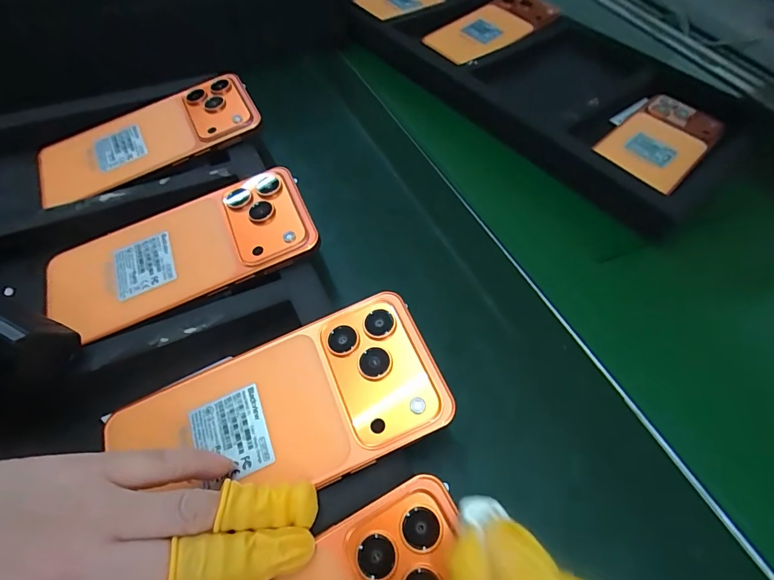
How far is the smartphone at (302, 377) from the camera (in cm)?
19.6
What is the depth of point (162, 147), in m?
0.295
